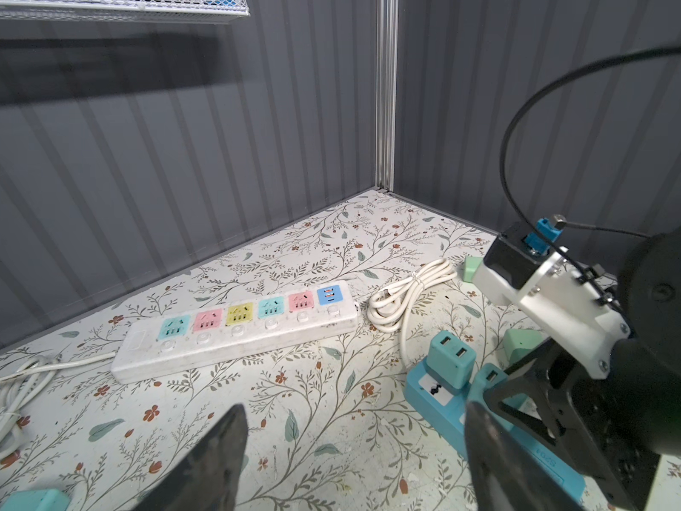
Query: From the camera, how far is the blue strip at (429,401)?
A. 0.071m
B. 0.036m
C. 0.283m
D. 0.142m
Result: C
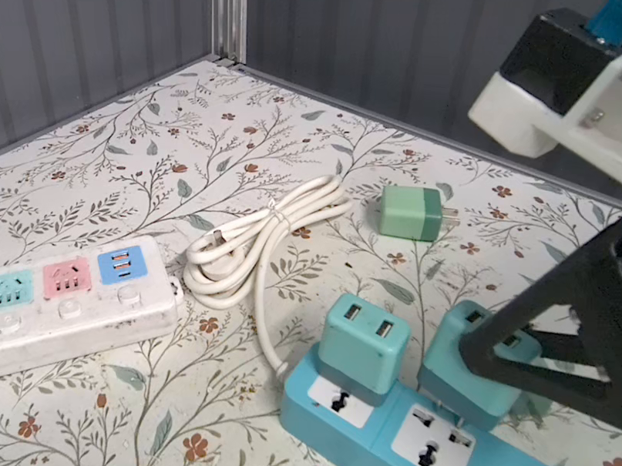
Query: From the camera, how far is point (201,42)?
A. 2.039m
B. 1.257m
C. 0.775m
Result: C
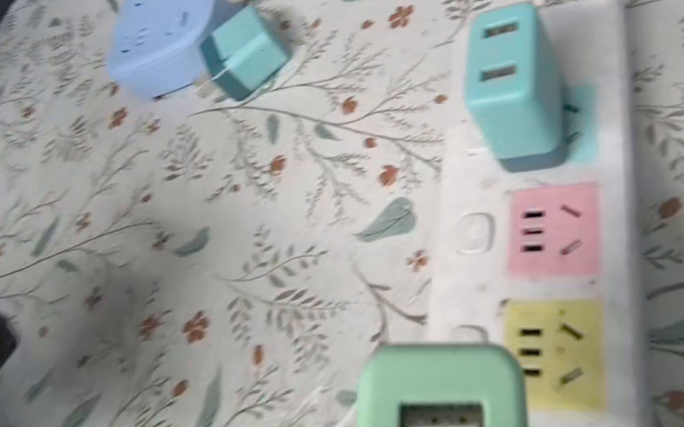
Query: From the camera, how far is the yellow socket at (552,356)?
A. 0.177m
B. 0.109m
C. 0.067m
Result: A
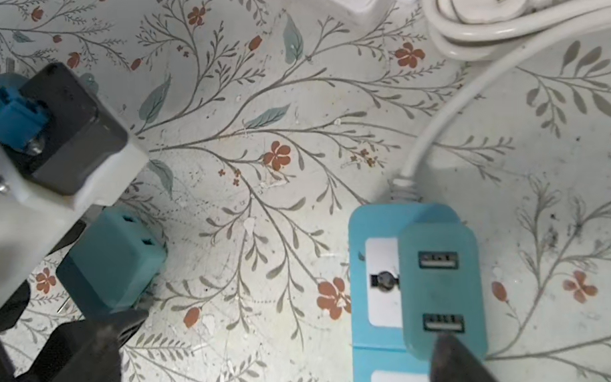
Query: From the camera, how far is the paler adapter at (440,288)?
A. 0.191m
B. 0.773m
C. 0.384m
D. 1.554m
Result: A
